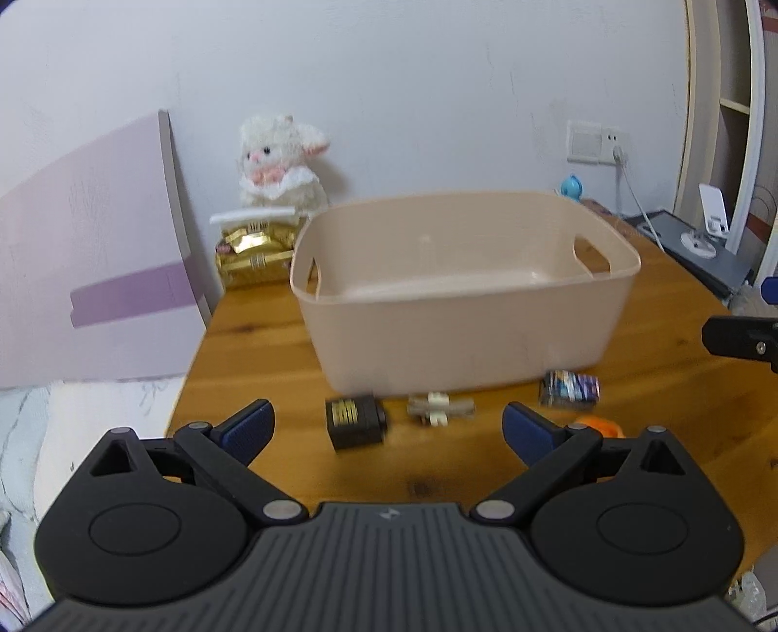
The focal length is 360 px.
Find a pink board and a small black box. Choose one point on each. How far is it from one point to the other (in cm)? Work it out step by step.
Pink board: at (101, 297), depth ≈ 59.7 cm
Small black box: at (355, 420), depth ≈ 26.5 cm
Offset across the image ≈ 60.4 cm
Depth offset = 59.7 − 26.5 = 33.2 cm
Straight-line distance = √(offset across the image² + depth offset²) = √(60.4² + 33.2²) = 68.9 cm
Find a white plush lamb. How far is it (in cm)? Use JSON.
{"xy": [276, 146], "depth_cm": 50.5}
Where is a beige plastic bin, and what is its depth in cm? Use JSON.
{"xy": [414, 266], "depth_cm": 44.4}
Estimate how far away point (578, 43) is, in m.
0.50
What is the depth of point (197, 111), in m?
0.53
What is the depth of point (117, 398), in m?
0.66
